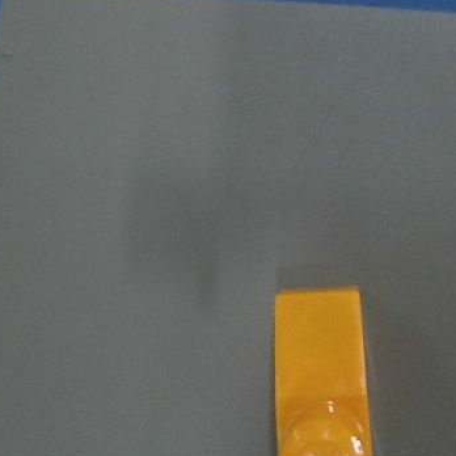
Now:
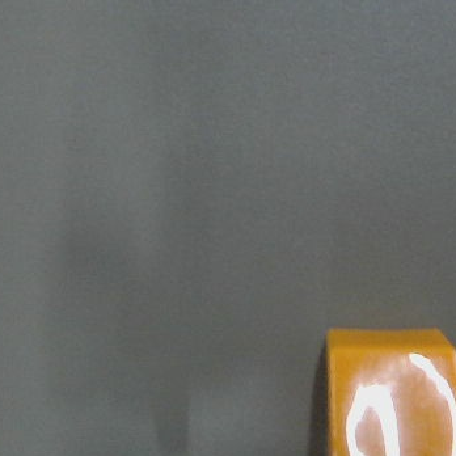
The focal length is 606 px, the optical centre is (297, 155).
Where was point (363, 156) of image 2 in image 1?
[298, 169]
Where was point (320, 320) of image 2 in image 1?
[275, 282]
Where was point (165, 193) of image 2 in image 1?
[167, 202]
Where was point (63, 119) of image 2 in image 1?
[98, 157]
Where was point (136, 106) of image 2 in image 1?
[146, 145]
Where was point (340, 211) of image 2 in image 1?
[284, 207]
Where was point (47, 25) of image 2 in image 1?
[85, 96]
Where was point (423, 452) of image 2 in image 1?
[333, 353]
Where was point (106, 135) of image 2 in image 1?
[127, 166]
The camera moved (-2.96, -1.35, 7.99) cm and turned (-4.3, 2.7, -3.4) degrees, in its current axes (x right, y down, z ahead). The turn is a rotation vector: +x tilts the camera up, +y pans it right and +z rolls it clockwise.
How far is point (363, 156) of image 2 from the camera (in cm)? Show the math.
Same point in image 1: (298, 169)
Lens distortion: small
With the camera's turn undone = (298, 169) rotated by (4.3, -2.7, 3.4) degrees = (270, 123)
Parallax in x = 270 - 363 = -93 px
Pixels from centre = 270 - 297 = -27 px
Depth = (focal length * move right - pixels from centre * move ahead) / parallax = (606 * (-2.96) - (-27) * 7.99) / (-93) = (-1793.76 - (-215.73)) / (-93) = -1578.03 / (-93) = 17.0 cm
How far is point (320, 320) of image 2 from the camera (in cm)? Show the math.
Same point in image 1: (275, 282)
Lens distortion: small
With the camera's turn undone = (275, 282) rotated by (4.3, -2.7, 3.4) degrees = (241, 233)
Parallax in y = 233 - 320 = -87 px
Pixels from centre = 233 - 155 = 78 px
Depth = (focal length * move down - pixels from centre * move ahead) / parallax = (606 * (-1.35) - 78 * 7.99) / (-87) = (-818.1 - 623.22) / (-87) = -1441.32 / (-87) = 16.6 cm
